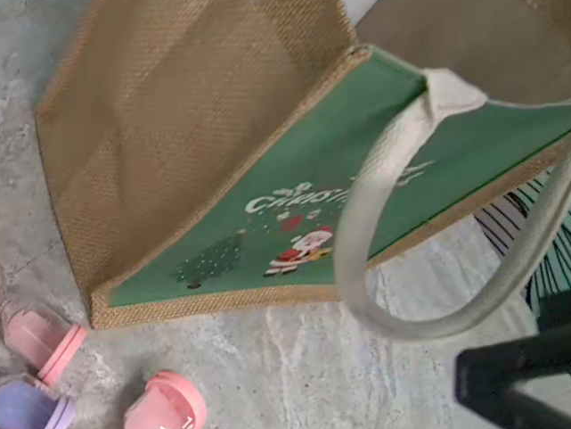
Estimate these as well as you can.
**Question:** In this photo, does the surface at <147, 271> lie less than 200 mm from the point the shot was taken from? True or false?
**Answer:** False.

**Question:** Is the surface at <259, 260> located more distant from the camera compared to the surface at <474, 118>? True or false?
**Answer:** True.

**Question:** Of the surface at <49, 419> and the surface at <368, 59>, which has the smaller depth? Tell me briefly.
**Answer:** The surface at <368, 59>, it seems.

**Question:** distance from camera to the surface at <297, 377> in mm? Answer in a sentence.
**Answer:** I'd estimate 492 mm.

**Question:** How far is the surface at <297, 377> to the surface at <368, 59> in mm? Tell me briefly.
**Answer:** About 285 mm.

